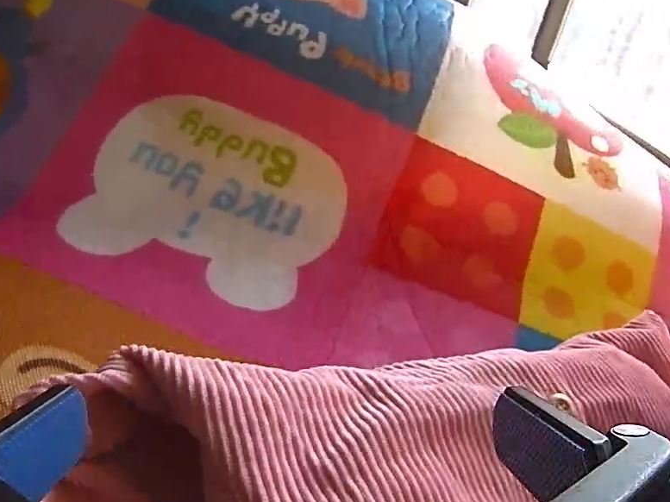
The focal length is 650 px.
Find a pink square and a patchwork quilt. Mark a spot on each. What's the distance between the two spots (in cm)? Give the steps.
Pink square: pixel (197, 153), depth: about 37.9 cm
Patchwork quilt: pixel (38, 107), depth: about 37.1 cm
Gap in the image plane: about 10.3 cm
Depth gap = 37.9 - 37.1 = 0.8 cm
Total distance = sqrt(gap in the image plane^2 + depth gap^2) = sqrt(10.3^2 + 0.8^2) = 10.3 cm
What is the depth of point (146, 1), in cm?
39.8
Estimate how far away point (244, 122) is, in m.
0.387
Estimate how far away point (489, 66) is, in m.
0.441
